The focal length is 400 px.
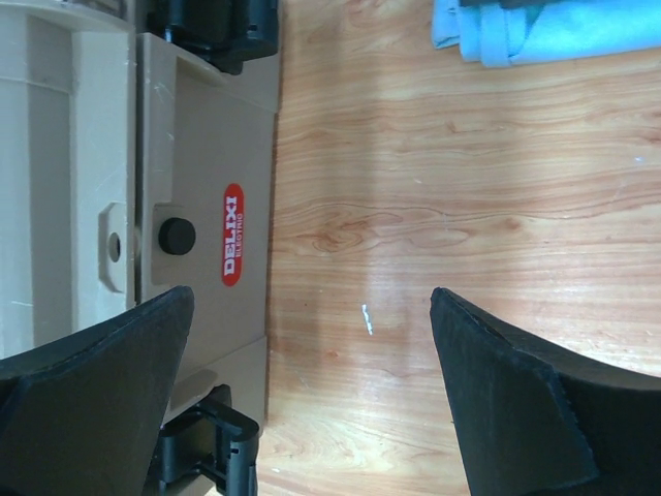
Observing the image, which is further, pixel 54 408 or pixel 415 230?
pixel 415 230

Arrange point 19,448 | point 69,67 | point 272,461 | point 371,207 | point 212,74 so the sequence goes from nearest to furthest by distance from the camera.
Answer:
point 19,448 → point 69,67 → point 212,74 → point 371,207 → point 272,461

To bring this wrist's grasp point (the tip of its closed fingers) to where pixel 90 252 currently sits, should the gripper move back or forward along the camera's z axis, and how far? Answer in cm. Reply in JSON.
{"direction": "forward", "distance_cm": 5.2}

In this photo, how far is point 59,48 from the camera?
182 millimetres

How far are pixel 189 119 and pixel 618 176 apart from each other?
0.907 ft

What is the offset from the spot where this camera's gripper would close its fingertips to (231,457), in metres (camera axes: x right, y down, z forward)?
(-0.045, 0.095, 0.066)

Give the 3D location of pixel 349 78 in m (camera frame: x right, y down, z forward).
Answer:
(0.018, -0.138, 0.329)

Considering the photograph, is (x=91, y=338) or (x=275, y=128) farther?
(x=275, y=128)

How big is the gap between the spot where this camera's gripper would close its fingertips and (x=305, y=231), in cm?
21.2

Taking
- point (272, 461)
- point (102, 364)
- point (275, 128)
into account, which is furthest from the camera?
point (272, 461)

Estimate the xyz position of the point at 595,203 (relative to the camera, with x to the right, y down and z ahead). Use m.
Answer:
(0.178, -0.028, 0.264)

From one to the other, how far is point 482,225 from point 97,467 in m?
0.272

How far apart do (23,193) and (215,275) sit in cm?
13.4

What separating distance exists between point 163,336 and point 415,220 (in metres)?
0.231

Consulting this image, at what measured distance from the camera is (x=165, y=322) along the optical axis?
12.6 cm

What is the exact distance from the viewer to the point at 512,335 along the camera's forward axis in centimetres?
9.7

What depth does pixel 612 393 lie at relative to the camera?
0.181 ft

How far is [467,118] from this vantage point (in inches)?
11.59

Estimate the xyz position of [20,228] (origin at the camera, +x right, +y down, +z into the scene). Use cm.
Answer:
(-14.3, -0.8, 18.4)

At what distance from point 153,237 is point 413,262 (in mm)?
191

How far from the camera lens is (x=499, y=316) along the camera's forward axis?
0.294m

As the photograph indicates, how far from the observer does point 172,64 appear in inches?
8.13

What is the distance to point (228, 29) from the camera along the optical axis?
8.50 inches

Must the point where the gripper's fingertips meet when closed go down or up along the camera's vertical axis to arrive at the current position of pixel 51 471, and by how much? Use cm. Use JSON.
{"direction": "down", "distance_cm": 2.4}

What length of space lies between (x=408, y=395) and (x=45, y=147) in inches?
11.68

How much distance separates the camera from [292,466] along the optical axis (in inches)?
15.07
